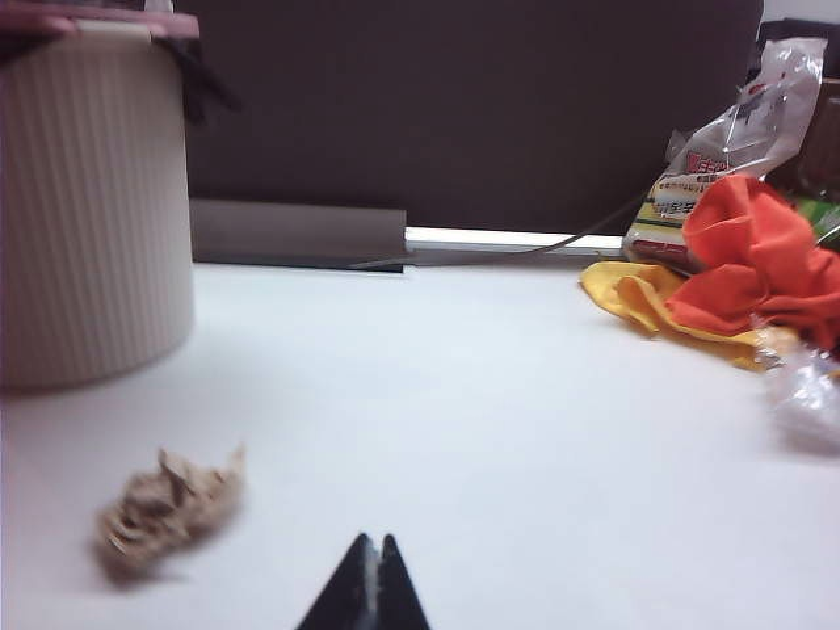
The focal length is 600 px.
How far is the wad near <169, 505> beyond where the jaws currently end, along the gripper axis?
around 0.156 metres
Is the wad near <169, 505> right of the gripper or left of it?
left
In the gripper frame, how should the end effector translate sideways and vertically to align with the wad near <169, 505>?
left by 0.133 metres / down by 0.176 metres
